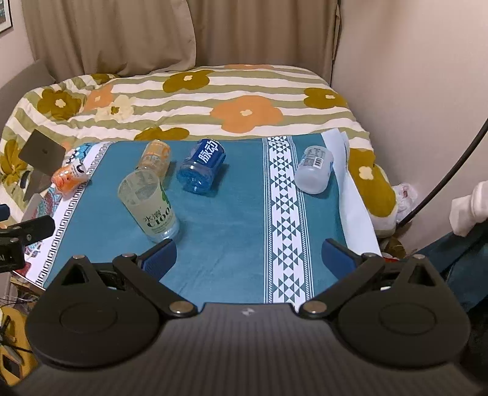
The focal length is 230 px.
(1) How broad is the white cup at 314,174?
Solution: 5.9 centimeters
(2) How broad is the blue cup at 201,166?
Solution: 6.4 centimeters
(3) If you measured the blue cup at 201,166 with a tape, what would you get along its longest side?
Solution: 10.4 centimeters
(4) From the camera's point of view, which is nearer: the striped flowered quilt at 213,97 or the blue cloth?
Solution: the blue cloth
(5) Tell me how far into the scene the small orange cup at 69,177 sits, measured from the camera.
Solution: 37.6 centimeters
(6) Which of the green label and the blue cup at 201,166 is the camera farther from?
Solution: the blue cup
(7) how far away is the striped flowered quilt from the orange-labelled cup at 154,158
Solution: 69.4 centimeters
